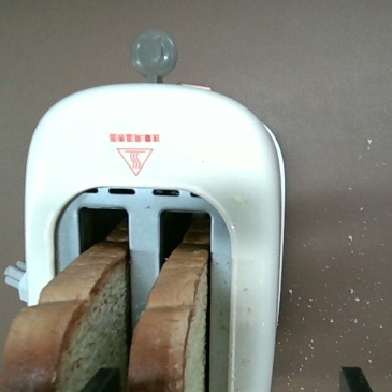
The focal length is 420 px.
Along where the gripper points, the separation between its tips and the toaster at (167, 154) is 3.9 centimeters.
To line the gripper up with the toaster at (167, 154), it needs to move 3.2 centimeters to the left.
